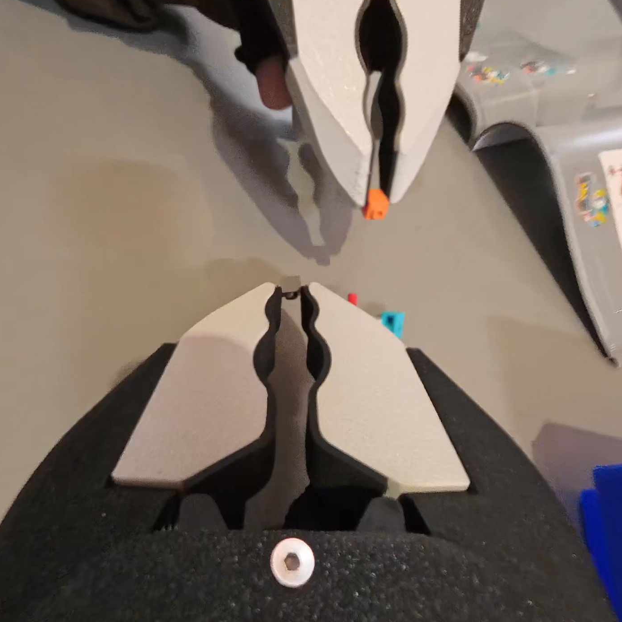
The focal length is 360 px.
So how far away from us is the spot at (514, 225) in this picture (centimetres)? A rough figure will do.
25 cm
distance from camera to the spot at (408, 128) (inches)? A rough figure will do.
5 in
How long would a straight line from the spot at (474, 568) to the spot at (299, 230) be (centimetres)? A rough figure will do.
18 cm
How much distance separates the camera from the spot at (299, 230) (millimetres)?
209 mm
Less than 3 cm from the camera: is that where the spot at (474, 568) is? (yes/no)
no
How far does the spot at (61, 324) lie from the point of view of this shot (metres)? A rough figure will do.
0.16 m
